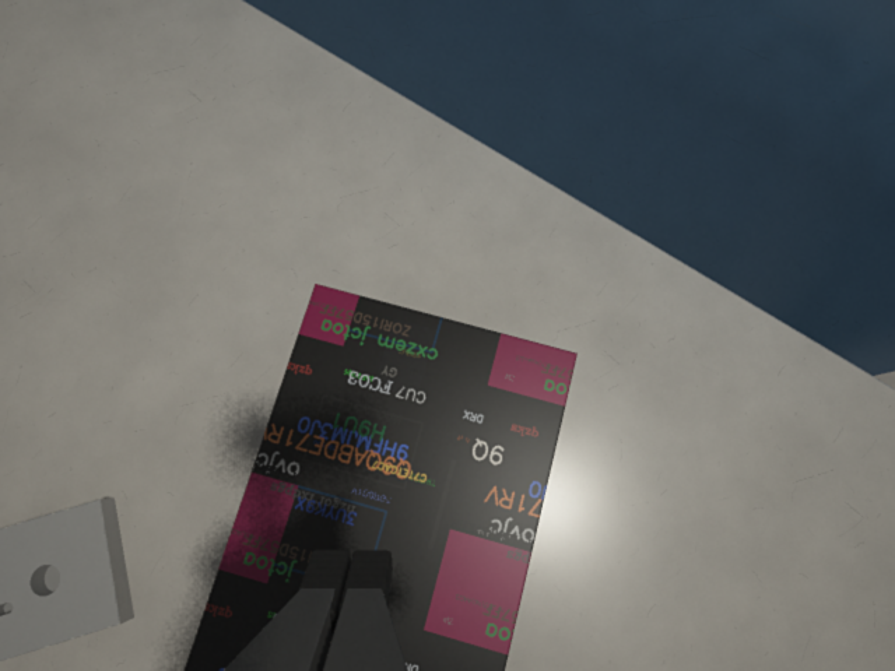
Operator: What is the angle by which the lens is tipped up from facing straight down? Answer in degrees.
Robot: Approximately 13 deg
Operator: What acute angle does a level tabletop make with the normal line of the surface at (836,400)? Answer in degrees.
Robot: Approximately 90 deg
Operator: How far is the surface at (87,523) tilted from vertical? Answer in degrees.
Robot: Approximately 90 deg
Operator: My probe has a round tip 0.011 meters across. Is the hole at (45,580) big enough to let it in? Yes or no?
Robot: Yes
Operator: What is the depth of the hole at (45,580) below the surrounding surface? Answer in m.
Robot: Approximately 0.013 meters
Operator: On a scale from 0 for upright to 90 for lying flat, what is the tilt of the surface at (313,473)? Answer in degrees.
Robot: Approximately 90 deg
